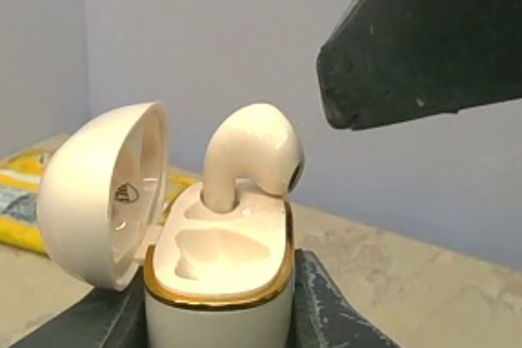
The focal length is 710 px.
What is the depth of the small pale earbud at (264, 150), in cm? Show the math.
Physical span ~ 1.8 cm
Endpoints: (204, 168), (299, 141)
Span in the image = sqrt((299 - 204)**2 + (168 - 141)**2) = 99 px
Depth = focal length * physical span / span in the image = 710 * 1.8 / 99 = 12.9 cm
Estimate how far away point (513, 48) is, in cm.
12.4
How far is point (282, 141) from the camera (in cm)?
13.0
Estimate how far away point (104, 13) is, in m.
0.88
